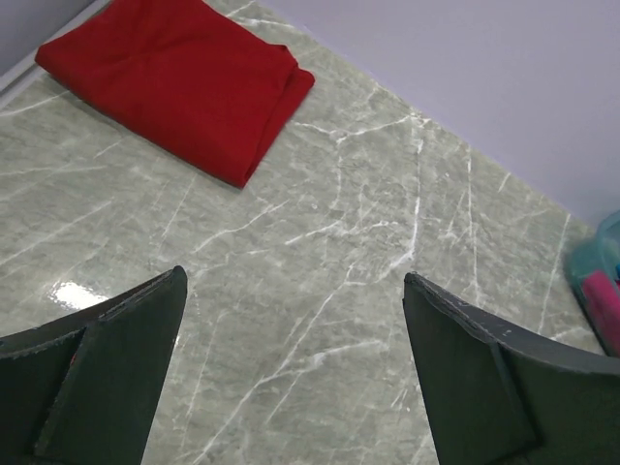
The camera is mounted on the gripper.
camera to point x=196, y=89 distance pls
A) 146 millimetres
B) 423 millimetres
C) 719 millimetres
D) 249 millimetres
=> B) 423 millimetres
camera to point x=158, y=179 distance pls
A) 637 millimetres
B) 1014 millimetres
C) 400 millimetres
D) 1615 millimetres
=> C) 400 millimetres
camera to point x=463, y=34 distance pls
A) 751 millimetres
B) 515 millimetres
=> B) 515 millimetres
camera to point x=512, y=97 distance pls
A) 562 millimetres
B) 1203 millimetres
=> A) 562 millimetres
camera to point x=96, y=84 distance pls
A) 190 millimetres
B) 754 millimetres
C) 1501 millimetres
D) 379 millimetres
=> D) 379 millimetres
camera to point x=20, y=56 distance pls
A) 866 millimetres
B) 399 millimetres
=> B) 399 millimetres
